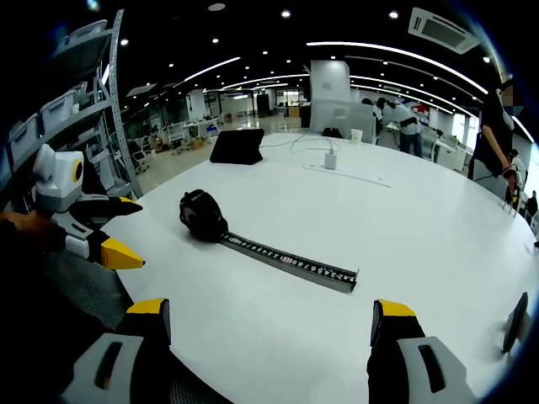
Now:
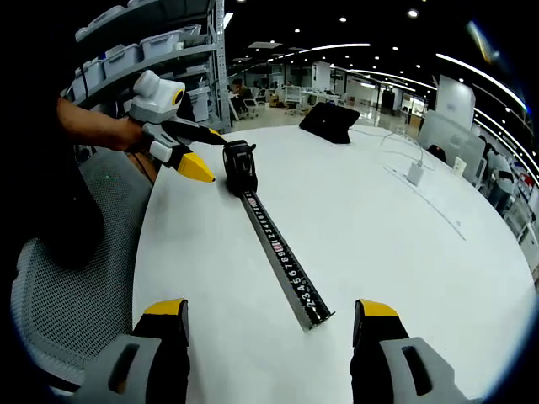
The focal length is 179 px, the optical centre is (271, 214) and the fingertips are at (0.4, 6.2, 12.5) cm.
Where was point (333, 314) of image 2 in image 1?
[357, 272]
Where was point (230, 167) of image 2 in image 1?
[198, 218]
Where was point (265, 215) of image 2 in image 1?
[256, 245]
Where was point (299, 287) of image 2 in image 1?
[325, 273]
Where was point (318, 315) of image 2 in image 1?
[350, 279]
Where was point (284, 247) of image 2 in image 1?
[292, 257]
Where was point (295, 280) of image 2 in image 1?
[318, 271]
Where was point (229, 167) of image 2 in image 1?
[197, 218]
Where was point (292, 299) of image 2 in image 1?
[327, 282]
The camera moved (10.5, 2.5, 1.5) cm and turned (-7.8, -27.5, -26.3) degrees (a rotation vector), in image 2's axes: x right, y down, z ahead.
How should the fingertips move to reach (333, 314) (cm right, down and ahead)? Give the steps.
In image 1: (357, 272)
Lens distortion: noticeable, but triangulation still works here
Without the rotation = (357, 272) rotated by (7.8, 27.5, 26.3) degrees = (443, 329)
Disparity in x = 443 - 333 = 110 px
Pixels from centre = 443 - 271 = 172 px
Depth = (focal length * move right - pixels from centre * move ahead) / disparity = (179 * 10.5 - 172 * 1.5) / 110 = (1879.5 - 258) / 110 = 1621.5 / 110 = 14.7 cm
Right of the camera: about 6.0 cm
Down from the camera: about 9.7 cm
From the fingertips = (right, down, depth) - fingertips = (6.0, 9.7, 14.7) - (0.4, 6.2, 12.5) = (5.6, 3.5, 2.2) cm
Would the fingertips close on that exact spot? no
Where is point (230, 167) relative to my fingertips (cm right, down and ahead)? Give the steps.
In image 1: (198, 218)
Lens distortion: small
Without the rotation = (198, 218) rotated by (7.8, 27.5, 26.3) degrees = (295, 182)
Disparity in x = 295 - 230 = 65 px
Pixels from centre = 295 - 271 = 24 px
Depth = (focal length * move right - pixels from centre * move ahead) / disparity = (179 * 10.5 - 24 * 1.5) / 65 = (1879.5 - 36) / 65 = 1843.5 / 65 = 28.4 cm
Right of the camera: about -6.7 cm
Down from the camera: about -7.9 cm
From the fingertips = (right, down, depth) - fingertips = (-6.7, -7.9, 28.4) - (0.4, 6.2, 12.5) = (-7.1, -14.1, 15.9) cm
Would the fingertips close on that exact spot? no
